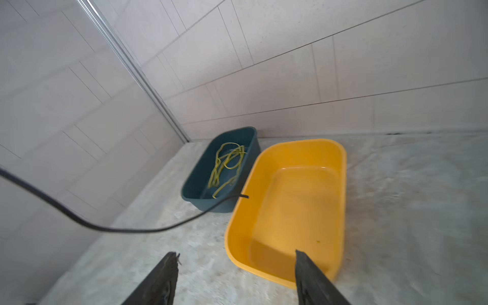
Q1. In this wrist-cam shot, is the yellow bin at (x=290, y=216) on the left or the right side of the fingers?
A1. right

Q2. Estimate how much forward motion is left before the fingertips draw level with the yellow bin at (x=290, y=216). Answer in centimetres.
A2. about 18 cm

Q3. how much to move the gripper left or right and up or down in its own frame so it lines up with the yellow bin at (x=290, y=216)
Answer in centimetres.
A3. 11 cm to the right; 14 cm down

